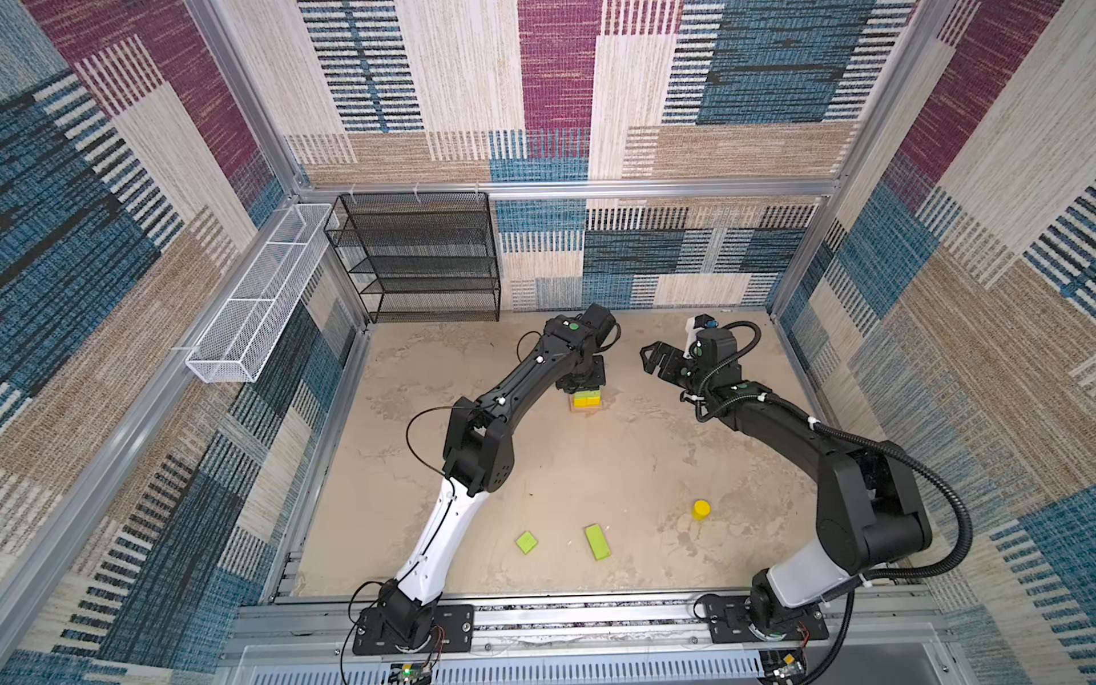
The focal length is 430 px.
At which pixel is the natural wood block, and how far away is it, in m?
(573, 408), 1.023 m
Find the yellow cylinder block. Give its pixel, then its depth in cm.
(702, 508), 85.9 cm
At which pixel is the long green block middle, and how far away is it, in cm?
(597, 541), 83.5 cm
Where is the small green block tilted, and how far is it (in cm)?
(526, 541), 83.4 cm
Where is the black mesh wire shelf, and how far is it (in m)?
(416, 256), 1.120 m
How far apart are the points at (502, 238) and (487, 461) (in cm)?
65.8
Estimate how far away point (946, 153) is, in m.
0.718
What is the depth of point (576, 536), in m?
0.843
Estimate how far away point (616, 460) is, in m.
0.948
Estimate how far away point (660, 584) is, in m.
0.795
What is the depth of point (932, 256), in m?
0.745
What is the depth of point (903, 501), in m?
0.466
